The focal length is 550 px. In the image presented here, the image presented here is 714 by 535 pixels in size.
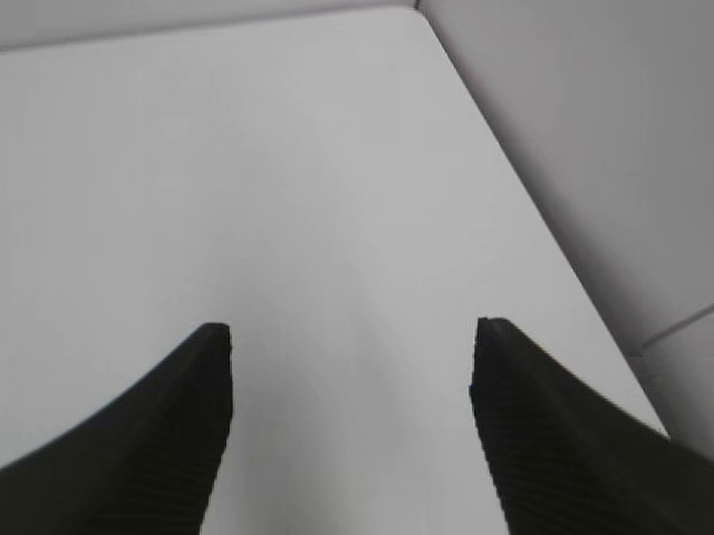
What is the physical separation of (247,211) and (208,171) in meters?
0.043

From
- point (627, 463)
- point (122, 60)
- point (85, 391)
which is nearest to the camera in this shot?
point (627, 463)

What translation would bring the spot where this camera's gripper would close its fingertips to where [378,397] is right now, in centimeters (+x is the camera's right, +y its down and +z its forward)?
(1.3, 6.4, 20.4)

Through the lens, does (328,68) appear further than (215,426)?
Yes

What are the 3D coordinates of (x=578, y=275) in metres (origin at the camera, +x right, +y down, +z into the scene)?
(0.164, 0.021, 0.411)

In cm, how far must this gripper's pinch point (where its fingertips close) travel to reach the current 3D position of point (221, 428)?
3.1

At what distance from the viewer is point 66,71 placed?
16.33 inches

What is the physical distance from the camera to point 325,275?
0.357m

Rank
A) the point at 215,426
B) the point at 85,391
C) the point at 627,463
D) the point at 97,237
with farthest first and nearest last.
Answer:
the point at 97,237 → the point at 85,391 → the point at 215,426 → the point at 627,463

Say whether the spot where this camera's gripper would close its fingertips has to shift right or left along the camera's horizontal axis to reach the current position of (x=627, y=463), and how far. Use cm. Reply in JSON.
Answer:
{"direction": "right", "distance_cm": 3.4}

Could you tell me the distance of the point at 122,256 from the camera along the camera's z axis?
13.72 inches

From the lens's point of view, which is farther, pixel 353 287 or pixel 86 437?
pixel 353 287

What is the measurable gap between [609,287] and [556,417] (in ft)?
1.125

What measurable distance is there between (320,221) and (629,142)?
0.202 m

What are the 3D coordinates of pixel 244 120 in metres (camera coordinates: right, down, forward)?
(-0.086, -0.094, 0.410)

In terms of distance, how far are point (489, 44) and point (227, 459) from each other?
35.4 centimetres

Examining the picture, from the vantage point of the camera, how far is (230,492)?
0.967 feet

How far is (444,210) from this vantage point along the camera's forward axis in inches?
15.38

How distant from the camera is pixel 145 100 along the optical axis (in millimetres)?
408

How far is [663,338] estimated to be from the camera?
35.9 cm

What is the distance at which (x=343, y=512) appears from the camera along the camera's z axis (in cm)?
29.6

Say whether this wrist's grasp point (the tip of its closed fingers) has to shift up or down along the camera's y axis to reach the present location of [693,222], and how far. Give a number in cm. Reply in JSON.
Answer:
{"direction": "up", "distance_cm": 4.0}

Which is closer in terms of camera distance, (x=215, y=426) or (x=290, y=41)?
(x=215, y=426)

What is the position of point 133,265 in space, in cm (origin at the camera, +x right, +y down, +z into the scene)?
(-14.2, 1.2, 34.6)

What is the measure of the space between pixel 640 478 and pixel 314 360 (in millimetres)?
276

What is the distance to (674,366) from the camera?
0.356 meters

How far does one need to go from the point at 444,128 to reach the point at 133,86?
238 millimetres
